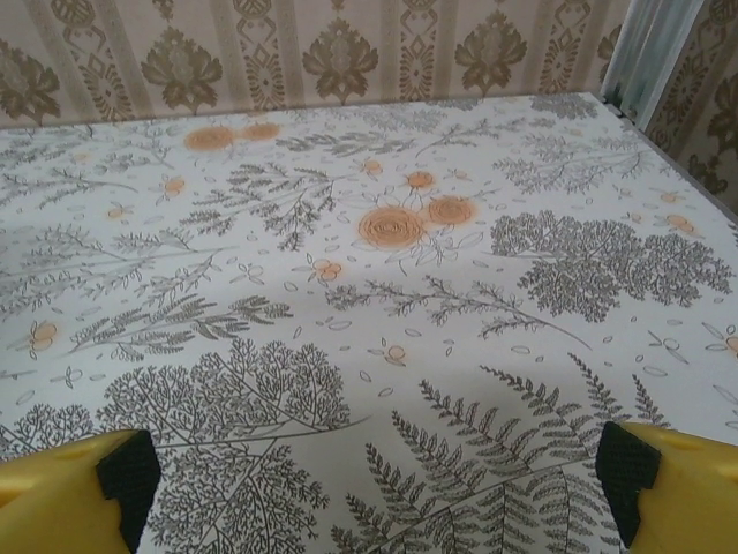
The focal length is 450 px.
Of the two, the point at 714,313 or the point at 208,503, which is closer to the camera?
the point at 208,503

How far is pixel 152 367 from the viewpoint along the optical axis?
0.208m

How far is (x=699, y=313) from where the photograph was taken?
0.748ft

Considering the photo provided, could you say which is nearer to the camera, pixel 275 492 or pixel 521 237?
pixel 275 492

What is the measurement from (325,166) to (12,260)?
7.95 inches

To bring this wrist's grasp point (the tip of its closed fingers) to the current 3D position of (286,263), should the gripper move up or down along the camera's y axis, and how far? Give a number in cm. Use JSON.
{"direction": "up", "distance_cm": 4.3}

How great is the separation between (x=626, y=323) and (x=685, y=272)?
59 millimetres

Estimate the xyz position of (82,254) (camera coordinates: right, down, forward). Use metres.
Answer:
(-0.171, -0.013, 0.263)

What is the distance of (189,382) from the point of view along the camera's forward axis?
7.95 inches

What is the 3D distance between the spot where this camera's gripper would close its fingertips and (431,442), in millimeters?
97

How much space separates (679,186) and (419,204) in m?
0.183

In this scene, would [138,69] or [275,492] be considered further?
[138,69]

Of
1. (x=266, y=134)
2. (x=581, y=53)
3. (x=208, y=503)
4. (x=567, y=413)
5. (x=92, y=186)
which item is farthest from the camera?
(x=581, y=53)

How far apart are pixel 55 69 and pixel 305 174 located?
25.9 centimetres

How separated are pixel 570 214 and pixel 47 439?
30.0 cm

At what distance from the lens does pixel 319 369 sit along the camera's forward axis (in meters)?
0.206

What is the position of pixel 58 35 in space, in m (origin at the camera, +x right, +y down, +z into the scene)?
(-0.260, -0.200, 0.368)

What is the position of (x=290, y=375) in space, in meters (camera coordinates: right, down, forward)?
(-0.037, 0.045, 0.205)

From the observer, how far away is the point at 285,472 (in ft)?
0.570

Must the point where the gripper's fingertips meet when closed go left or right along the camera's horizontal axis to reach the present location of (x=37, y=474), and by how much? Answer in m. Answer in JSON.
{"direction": "left", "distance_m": 0.055}

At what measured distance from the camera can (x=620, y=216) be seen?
0.285m

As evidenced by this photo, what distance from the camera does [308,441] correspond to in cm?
18.3

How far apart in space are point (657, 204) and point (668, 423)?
6.46 inches

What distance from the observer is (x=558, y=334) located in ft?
0.722

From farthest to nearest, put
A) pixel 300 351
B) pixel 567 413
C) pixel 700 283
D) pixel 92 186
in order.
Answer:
1. pixel 92 186
2. pixel 700 283
3. pixel 300 351
4. pixel 567 413

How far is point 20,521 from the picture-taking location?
6.0 centimetres

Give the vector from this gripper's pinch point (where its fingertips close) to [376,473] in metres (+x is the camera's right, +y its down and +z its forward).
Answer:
(0.000, 0.041, 0.080)
